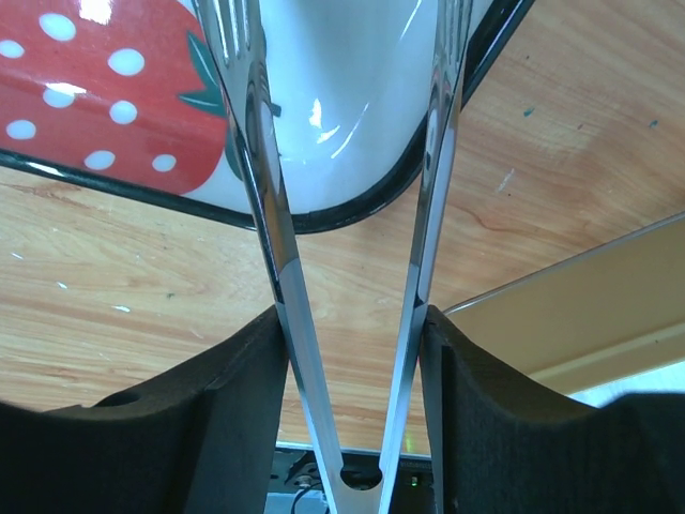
Determine whether pixel x=140, y=198 is positioned at a distance of less than 77 mm from the camera.
Options: Yes | No
-> No
Determine whether pixel x=605, y=202 is positioned at a distance of less than 99 mm from the camera.
Options: No | Yes
-> No
Determine whether pixel x=325, y=109 is positioned at a distance of less than 70 mm from the camera.
Options: No | Yes
-> No
Determine whether pixel x=534, y=40 is positioned at a distance of less than 230 mm from the camera.
Options: No | Yes
-> Yes
